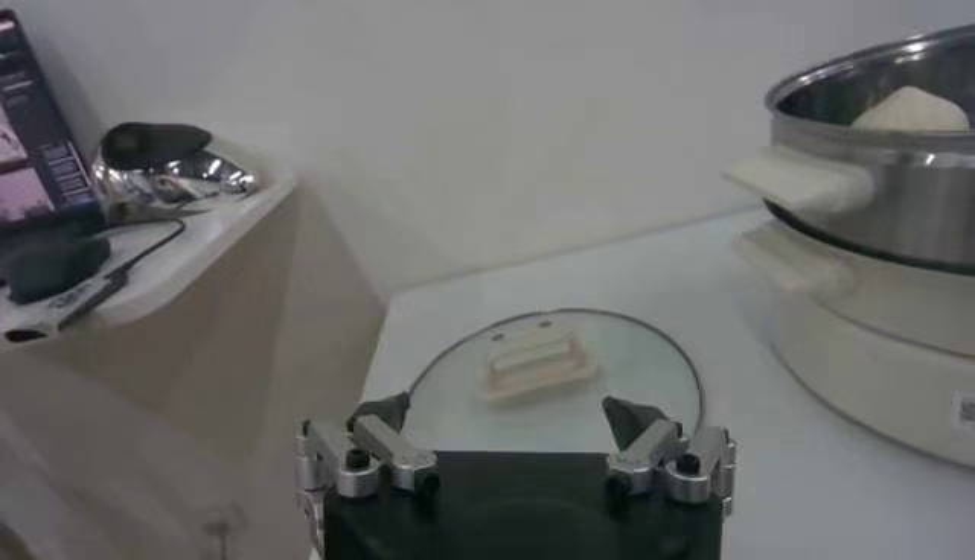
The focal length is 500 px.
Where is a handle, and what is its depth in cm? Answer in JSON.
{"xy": [803, 181], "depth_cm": 29.2}
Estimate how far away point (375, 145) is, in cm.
66.0
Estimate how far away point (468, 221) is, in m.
0.706
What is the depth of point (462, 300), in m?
0.673
